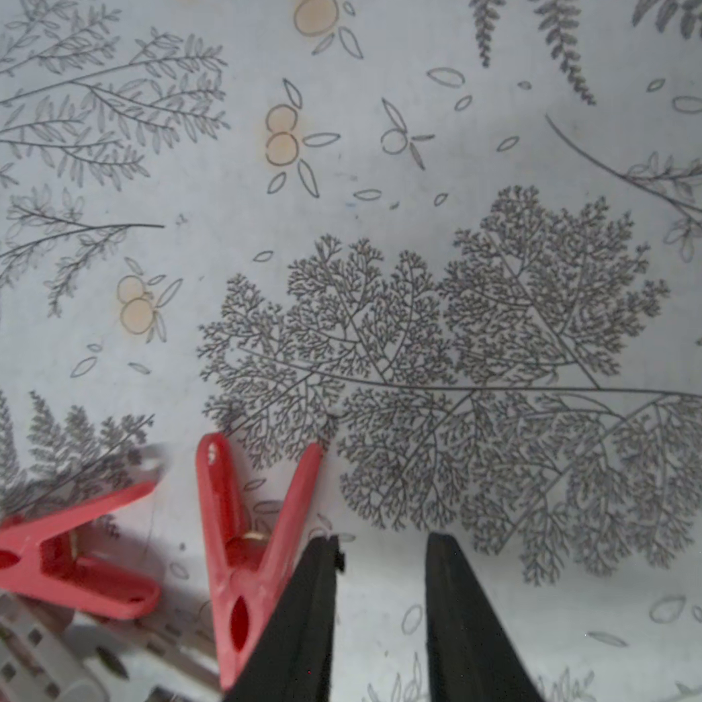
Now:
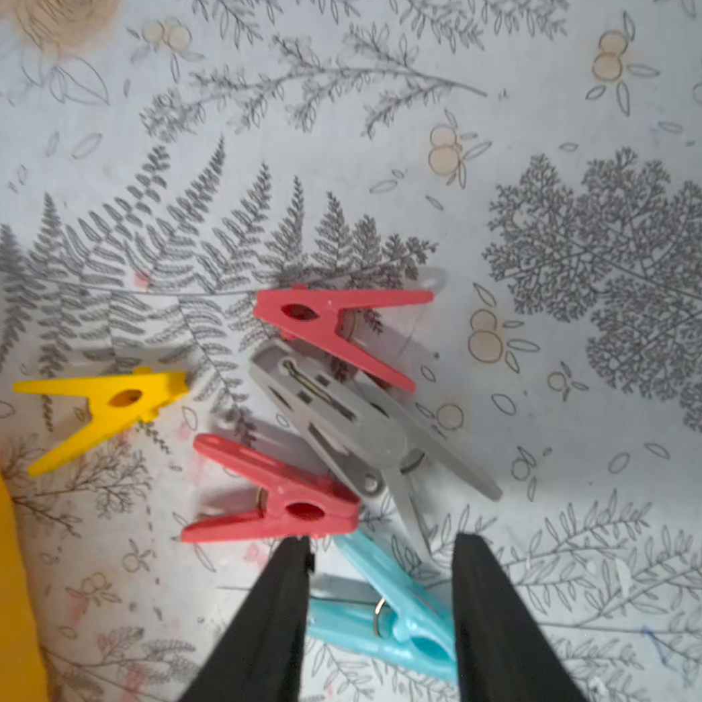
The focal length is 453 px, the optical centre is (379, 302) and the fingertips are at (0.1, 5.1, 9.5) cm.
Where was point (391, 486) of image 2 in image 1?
out of view
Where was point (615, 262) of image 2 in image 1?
[347, 375]
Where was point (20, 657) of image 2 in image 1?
out of view
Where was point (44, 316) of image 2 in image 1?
out of view
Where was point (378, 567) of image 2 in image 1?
out of view
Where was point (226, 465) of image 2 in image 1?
out of view
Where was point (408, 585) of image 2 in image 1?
out of view
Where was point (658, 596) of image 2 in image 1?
out of view
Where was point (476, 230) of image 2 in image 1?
[190, 386]
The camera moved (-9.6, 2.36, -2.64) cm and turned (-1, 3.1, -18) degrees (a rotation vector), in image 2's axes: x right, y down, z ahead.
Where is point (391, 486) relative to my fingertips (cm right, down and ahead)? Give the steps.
Match in image 1: out of view, so can't triangulate
Depth ≈ 13.7 cm
Right of the camera ≈ 0.4 cm
Down from the camera ≈ 5.2 cm
Offset = (right, down, depth) - fingertips = (0.4, 5.2, 13.7) - (0.1, 5.1, 9.5) = (0.3, 0.1, 4.2) cm
Would closing now pinch that exact spot? no
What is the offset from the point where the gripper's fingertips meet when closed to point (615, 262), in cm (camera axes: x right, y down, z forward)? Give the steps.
Match in image 1: (347, 375)
Lens distortion: small
Corrected for the turn = (347, 375) rotated by (1, -3.1, 18) degrees = (303, 350)
Parallax in x = 303 - 615 = -312 px
Pixels from centre = 303 - 379 = -76 px
Depth = (focal length × move right - pixels from centre × move ahead) / parallax = (453 × (-9.6) - (-76) × (-2.64)) / (-312) = (-4348.8 - 200.64) / (-312) = -4549.44 / (-312) = 14.6 cm
Right of the camera = (x - centre x) × depth / focal length = (615 - 379) × 14.6 / 453 = 7.6 cm
Down from the camera = (y - centre y) × depth / focal length = (262 - 302) × 14.6 / 453 = -1.3 cm
Offset = (right, down, depth) - fingertips = (7.6, -1.3, 14.6) - (0.1, 5.1, 9.5) = (7.5, -6.4, 5.1) cm
Would closing now pinch that exact spot? no
